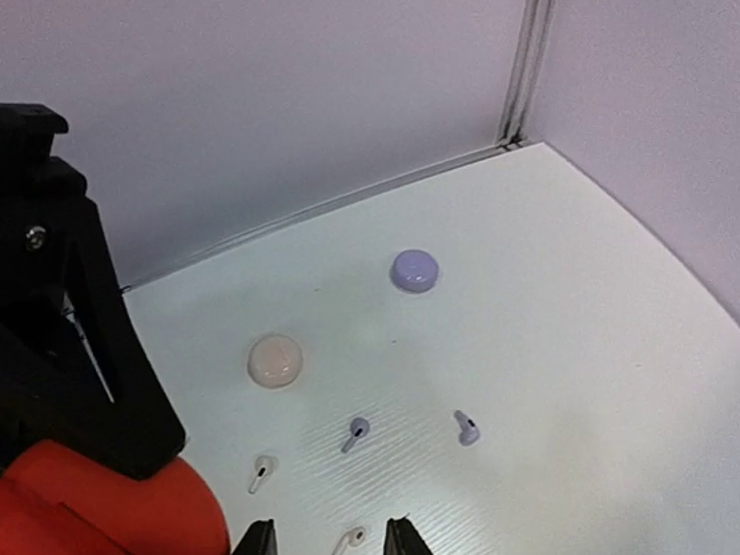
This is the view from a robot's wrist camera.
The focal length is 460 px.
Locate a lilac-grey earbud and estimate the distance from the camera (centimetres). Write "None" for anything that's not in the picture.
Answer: (x=357, y=431), 37.3 centimetres
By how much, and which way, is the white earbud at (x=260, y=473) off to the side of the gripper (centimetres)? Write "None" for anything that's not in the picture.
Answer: Left 5.2 centimetres.
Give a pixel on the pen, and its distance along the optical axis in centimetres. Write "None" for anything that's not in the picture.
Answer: None
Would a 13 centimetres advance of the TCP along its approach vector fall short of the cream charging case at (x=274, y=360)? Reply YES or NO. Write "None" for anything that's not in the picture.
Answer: YES.
